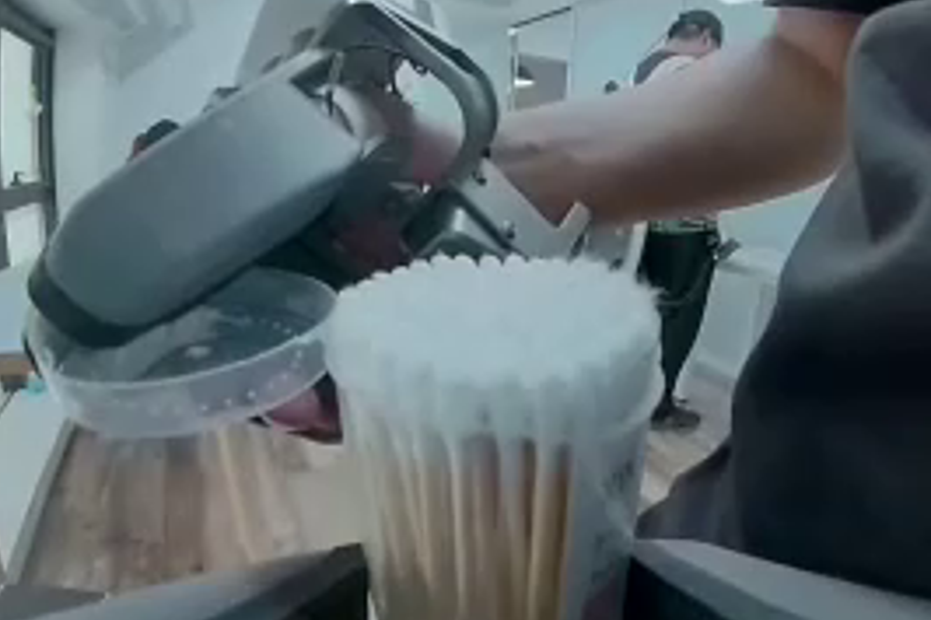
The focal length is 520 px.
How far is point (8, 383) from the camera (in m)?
1.815
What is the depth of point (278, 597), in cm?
7.9
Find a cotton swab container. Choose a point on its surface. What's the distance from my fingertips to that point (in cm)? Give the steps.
Where the fingertips would meet: at (528, 532), depth ≈ 11.0 cm
Cotton swab container: at (502, 390), depth ≈ 7.6 cm
Forward = object depth − fingertip depth = 7.6 − 11.0 = -3.4 cm
Right of the fingertips ≈ -0.7 cm
Down from the fingertips ≈ -3.9 cm
Total distance = √(forward² + right² + down²) = √((-3.4)² + (-0.7)² + (-3.9)²) = 5.2 cm
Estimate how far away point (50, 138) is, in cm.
238.9
